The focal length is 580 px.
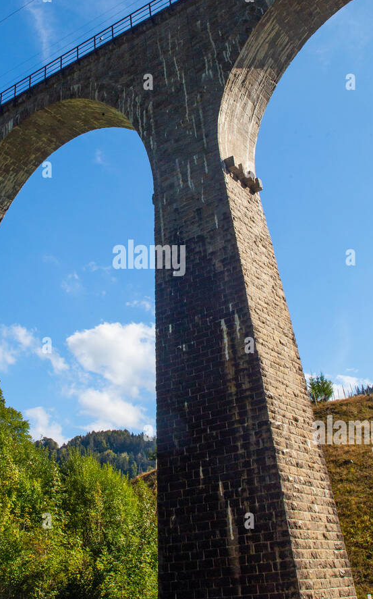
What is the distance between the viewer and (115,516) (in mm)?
21391

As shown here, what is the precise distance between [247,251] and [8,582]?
1007cm

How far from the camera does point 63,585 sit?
1471 cm

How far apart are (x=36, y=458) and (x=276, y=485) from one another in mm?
22703

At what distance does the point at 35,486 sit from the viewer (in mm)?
18513

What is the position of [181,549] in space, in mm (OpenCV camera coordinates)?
(-109, 4577, 10659)

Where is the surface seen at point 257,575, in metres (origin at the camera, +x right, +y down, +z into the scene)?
(1.16, 4.53, 9.66)

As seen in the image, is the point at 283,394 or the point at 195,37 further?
the point at 195,37

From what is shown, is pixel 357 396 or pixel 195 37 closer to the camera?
pixel 195 37

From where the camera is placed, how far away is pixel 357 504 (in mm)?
25153

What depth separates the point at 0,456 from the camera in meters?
19.9

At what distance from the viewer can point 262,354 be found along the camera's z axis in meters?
11.3

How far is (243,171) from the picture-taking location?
550 inches

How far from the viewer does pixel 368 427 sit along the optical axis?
125 ft

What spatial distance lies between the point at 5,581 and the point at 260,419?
8.40 meters

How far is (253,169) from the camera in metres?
14.9

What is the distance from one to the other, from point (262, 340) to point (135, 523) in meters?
11.8

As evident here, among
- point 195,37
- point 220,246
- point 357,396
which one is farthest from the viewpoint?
point 357,396

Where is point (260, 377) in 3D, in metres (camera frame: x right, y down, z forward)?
(1.38, 1.47, 10.95)

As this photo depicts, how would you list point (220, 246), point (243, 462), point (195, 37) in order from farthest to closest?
point (195, 37)
point (220, 246)
point (243, 462)

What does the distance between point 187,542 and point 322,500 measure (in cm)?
263

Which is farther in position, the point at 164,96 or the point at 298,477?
the point at 164,96

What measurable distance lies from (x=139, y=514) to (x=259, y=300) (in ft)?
53.4
